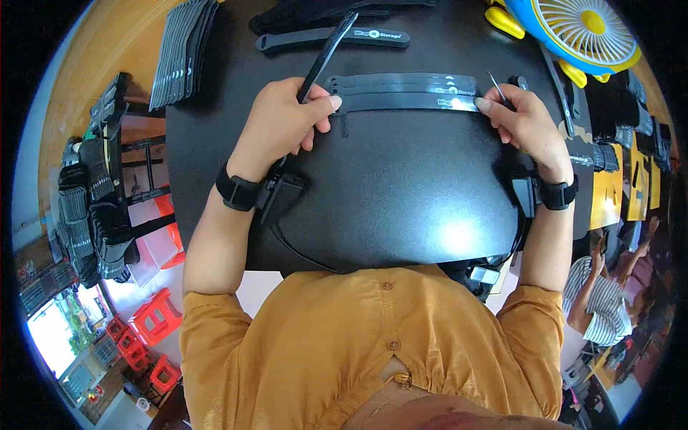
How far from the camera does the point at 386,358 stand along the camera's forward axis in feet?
0.62

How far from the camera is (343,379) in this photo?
0.17 metres

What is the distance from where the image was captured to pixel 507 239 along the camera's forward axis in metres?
0.27

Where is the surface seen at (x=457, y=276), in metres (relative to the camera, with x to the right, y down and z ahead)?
(0.264, 0.135, 0.475)

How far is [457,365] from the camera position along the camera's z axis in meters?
0.16

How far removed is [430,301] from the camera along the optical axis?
0.23 metres

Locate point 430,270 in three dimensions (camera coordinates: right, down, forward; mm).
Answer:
(152, 91, 380)

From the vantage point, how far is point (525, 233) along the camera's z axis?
255 millimetres

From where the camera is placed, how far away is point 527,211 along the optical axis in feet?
0.74

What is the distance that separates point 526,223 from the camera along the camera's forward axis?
24.9 cm

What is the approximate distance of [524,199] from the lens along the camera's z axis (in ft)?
0.72
